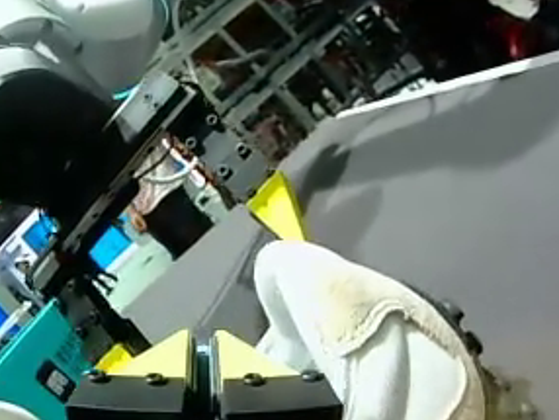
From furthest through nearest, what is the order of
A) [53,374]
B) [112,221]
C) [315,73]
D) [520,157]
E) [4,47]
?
[315,73]
[53,374]
[520,157]
[112,221]
[4,47]

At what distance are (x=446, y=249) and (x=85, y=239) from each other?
22.1 centimetres

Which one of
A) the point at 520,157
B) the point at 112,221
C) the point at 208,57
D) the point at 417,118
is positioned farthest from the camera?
the point at 208,57

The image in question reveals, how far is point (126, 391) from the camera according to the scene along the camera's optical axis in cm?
7.6

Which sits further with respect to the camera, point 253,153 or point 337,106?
point 337,106

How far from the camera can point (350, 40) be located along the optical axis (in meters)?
2.450

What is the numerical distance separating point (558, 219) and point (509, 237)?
33 mm

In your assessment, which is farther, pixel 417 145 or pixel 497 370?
pixel 417 145

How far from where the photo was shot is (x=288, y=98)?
2.402 m

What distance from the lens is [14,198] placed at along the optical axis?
16.3 cm

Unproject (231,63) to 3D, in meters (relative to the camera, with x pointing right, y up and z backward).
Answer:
(-0.259, 0.827, -2.227)

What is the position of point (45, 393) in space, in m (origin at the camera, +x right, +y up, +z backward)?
(-0.258, -0.217, -0.386)

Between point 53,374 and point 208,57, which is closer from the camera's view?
point 53,374

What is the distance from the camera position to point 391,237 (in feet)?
1.081

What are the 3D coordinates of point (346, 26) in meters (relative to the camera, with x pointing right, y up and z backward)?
(0.454, 1.147, -2.420)

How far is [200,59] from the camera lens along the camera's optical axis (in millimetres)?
2187

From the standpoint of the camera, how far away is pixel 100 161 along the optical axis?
0.615 ft

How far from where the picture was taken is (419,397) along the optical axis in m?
0.093

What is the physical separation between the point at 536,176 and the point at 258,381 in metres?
0.234

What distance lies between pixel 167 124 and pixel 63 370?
0.427 metres

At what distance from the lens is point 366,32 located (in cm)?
248.8

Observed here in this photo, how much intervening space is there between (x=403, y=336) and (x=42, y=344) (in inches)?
19.88

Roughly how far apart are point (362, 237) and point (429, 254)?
10.3 centimetres
